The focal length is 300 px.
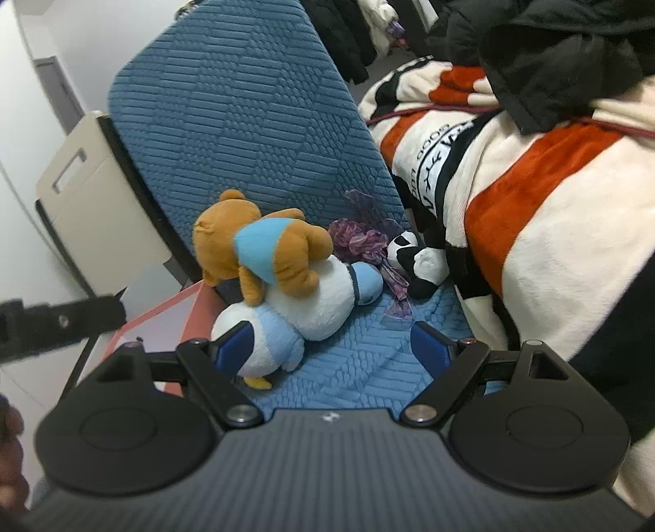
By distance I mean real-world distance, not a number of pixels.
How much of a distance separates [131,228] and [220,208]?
0.755 feet

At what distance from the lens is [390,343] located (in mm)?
356

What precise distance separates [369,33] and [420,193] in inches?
43.50

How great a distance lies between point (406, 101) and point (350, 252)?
1.049 ft

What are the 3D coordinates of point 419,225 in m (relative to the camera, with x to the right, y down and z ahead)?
(0.131, -0.037, 0.439)

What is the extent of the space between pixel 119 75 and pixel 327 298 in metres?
0.48

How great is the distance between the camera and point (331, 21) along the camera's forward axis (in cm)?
98.0

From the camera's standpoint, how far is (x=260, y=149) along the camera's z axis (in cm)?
40.9

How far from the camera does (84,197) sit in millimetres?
442

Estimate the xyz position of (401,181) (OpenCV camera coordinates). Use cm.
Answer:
(11.2, -11.0, 46.9)

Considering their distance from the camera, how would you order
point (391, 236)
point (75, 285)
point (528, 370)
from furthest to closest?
point (75, 285) > point (391, 236) > point (528, 370)

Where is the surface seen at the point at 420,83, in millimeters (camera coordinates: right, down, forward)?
(160, -300, 472)

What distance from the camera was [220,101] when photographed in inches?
14.79

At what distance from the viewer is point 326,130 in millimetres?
397

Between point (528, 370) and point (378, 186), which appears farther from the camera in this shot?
point (378, 186)

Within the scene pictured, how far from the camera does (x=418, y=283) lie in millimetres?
385

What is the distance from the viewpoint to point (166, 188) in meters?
0.42

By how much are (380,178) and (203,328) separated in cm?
34.5

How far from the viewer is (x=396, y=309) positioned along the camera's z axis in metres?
0.39

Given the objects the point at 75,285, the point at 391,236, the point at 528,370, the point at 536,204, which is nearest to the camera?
the point at 528,370

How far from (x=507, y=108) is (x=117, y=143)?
56.8 centimetres

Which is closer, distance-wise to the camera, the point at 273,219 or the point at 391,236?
the point at 273,219
